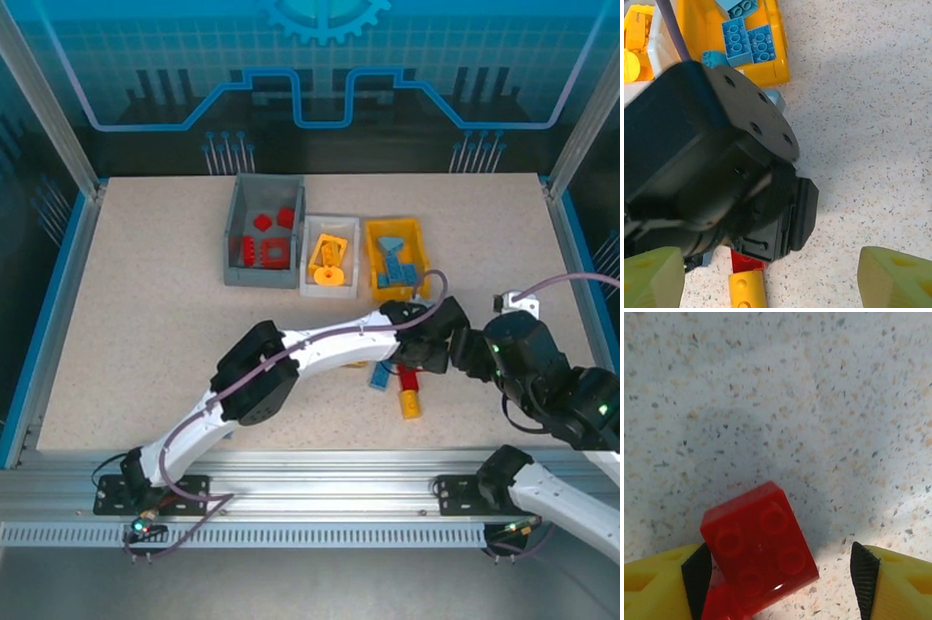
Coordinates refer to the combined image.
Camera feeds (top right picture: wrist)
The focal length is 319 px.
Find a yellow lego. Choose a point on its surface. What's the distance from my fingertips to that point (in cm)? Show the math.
Where the fingertips would meet: at (770, 262), depth ≈ 9.3 cm
Yellow lego: at (749, 297), depth ≈ 29.5 cm
Ahead = object depth − fingertip depth = 29.5 − 9.3 = 20.2 cm
Right of the fingertips ≈ -1.7 cm
Down from the fingertips ≈ 10.8 cm
Straight-line distance = √(ahead² + right² + down²) = √(20.2² + (-1.7)² + 10.8²) = 23.0 cm
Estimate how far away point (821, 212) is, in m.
0.338
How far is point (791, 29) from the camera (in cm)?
43.5
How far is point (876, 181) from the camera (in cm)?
33.7
